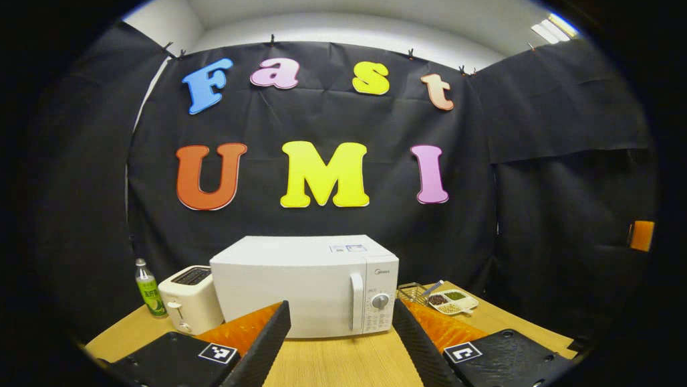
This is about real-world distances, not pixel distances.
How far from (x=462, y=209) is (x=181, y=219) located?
1206mm

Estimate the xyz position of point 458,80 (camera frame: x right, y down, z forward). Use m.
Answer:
(0.702, -0.815, 1.006)

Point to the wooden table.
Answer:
(335, 386)

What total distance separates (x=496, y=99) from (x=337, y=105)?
2.919 ft

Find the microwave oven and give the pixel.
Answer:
(305, 284)

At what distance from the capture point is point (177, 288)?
310mm

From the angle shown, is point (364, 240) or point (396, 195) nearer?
point (364, 240)

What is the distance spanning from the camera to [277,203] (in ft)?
2.44

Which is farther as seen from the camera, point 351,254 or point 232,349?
point 351,254

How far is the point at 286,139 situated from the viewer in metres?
0.77

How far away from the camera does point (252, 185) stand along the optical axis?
0.73 meters

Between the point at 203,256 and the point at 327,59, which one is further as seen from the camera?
the point at 327,59

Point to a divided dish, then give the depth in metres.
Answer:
(453, 299), 0.526 metres

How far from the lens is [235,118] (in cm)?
72.6

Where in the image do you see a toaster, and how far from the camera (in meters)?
[189, 297], 0.298 meters

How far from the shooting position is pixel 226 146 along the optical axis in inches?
27.98

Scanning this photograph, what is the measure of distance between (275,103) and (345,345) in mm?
933

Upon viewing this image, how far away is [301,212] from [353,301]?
44.5 centimetres

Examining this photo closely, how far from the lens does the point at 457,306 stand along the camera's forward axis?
0.48m

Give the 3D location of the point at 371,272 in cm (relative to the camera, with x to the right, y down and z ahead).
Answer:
(5.5, 17.5, 39.2)

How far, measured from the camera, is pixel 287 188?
759 mm

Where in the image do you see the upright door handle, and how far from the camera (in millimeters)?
(356, 301), 374 millimeters

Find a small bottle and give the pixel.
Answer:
(148, 289)
